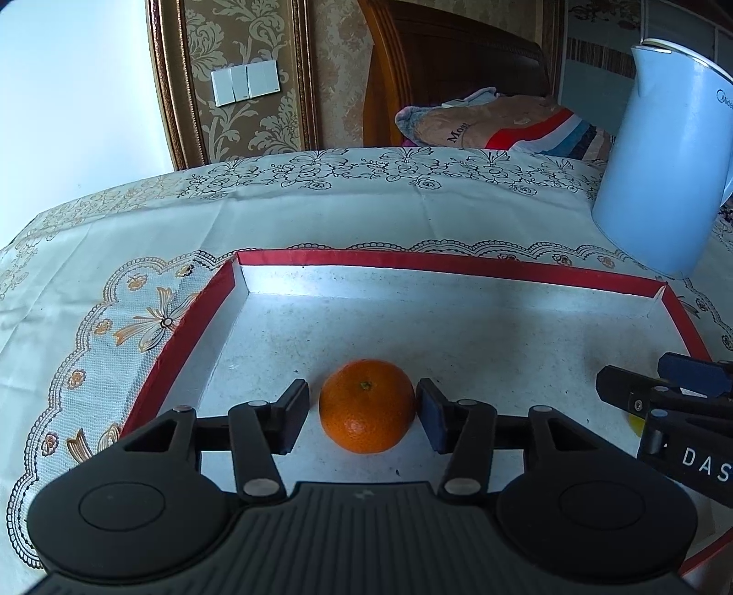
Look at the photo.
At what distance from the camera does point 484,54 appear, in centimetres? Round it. 120 cm
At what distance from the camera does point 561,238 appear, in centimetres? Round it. 28 cm
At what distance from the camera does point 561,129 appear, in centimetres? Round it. 115 cm
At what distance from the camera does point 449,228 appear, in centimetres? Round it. 29 cm
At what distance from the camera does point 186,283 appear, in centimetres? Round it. 25 cm
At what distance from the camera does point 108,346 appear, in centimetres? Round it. 20 cm
